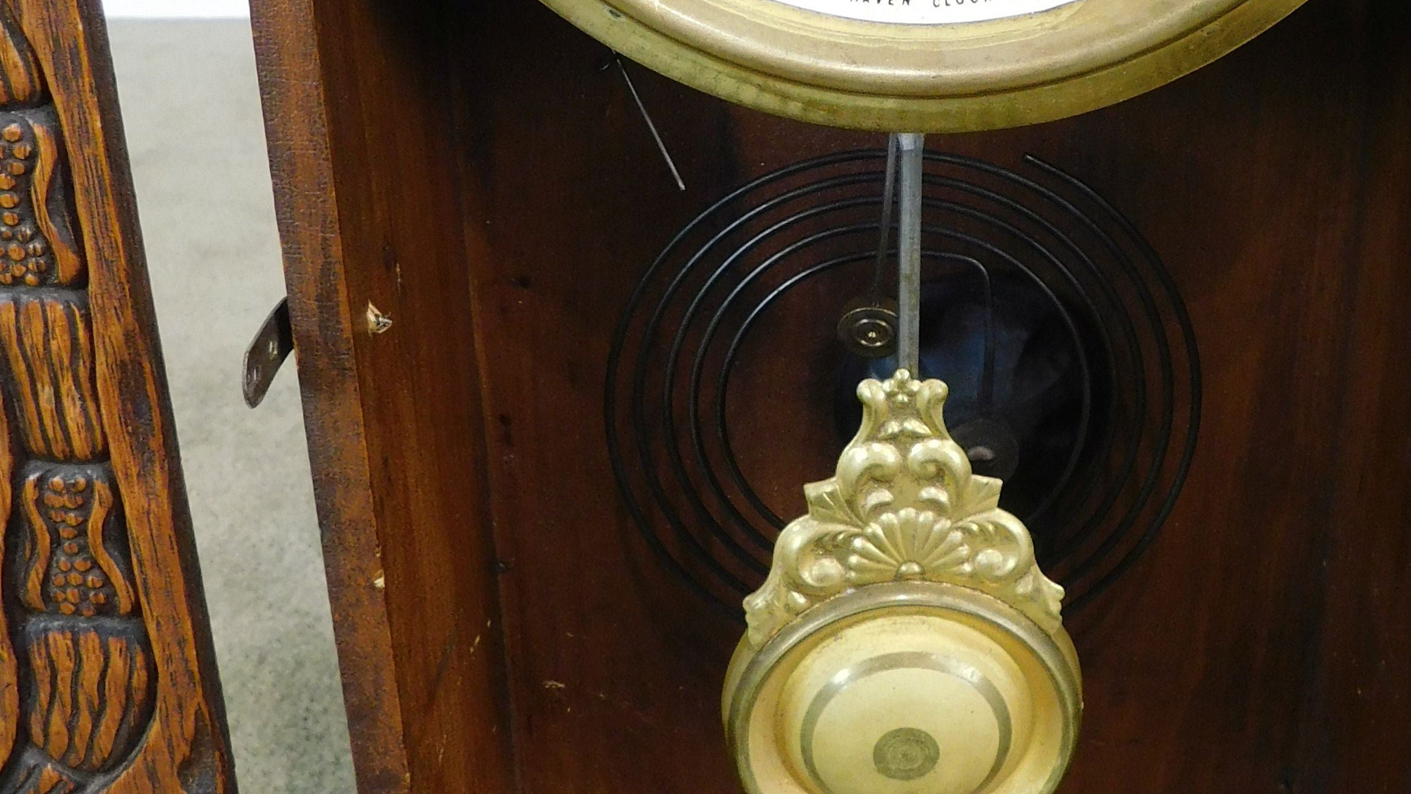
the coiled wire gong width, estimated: 9.5 cm
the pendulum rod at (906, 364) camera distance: 43.7 cm
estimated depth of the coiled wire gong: 49.3 cm
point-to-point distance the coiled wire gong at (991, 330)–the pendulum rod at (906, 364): 5.8 cm
